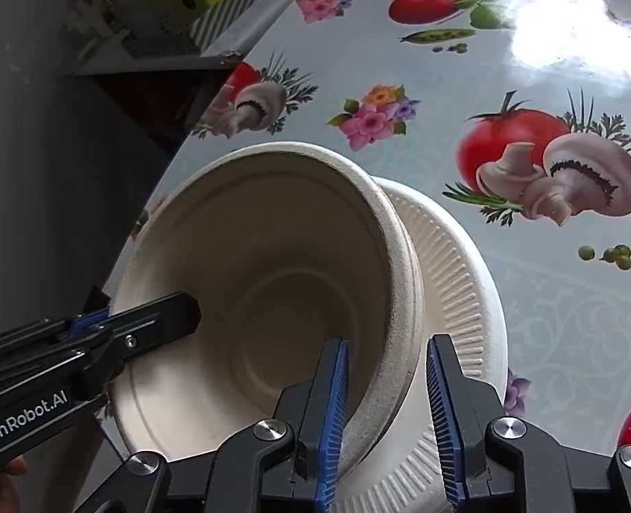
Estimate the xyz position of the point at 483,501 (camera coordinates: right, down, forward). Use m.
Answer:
(0.029, 0.045, 0.062)

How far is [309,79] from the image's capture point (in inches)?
12.09

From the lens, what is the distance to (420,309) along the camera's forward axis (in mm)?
111

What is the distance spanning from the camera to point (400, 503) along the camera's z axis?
4.98 inches

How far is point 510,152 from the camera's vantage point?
0.197 metres

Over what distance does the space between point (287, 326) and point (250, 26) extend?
1.261 feet

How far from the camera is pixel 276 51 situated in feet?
1.102

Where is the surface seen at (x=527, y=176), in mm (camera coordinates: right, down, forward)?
(105, -40, 187)

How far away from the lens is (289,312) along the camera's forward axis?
0.175 m

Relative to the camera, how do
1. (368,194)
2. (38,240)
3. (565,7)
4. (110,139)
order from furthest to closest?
(110,139) → (38,240) → (565,7) → (368,194)

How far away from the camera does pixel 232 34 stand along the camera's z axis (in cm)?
42.8

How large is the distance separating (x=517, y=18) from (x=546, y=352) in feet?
0.775

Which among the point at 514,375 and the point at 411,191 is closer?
the point at 514,375

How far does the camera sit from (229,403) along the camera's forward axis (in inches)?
6.68

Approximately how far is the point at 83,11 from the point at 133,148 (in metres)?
0.400

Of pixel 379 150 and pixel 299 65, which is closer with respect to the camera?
pixel 379 150

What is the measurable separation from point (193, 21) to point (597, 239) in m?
0.505

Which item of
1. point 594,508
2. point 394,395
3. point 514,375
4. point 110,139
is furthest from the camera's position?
point 110,139

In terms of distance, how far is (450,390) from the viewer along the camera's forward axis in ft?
0.297

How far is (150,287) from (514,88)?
224mm

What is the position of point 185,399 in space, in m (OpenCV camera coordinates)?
(-0.056, 0.059, 0.163)

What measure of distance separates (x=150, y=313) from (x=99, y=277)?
3.521ft

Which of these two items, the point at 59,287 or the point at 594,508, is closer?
the point at 594,508
